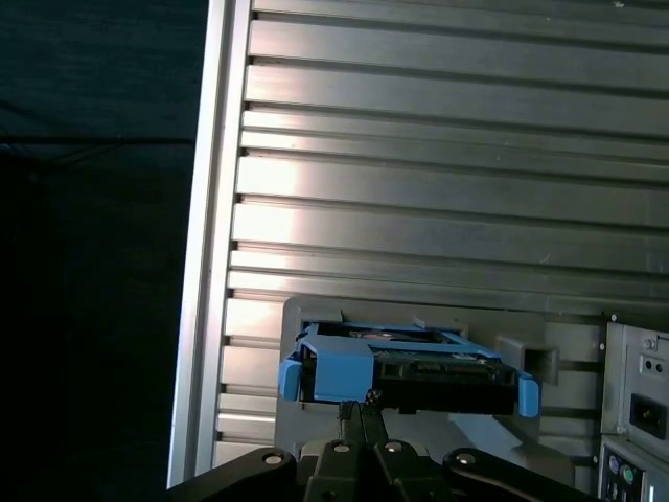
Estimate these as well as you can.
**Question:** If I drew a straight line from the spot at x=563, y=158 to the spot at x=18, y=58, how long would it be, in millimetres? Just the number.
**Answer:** 1453

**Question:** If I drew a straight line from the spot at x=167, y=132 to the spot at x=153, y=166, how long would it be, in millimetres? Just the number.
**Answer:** 105

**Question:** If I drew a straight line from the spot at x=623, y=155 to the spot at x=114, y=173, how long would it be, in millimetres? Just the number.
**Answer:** 1180

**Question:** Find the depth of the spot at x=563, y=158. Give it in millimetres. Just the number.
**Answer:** 350

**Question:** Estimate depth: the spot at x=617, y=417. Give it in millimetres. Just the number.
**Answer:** 330

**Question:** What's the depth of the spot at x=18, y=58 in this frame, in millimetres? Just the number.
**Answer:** 1169

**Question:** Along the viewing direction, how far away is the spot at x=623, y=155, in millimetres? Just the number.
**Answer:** 351

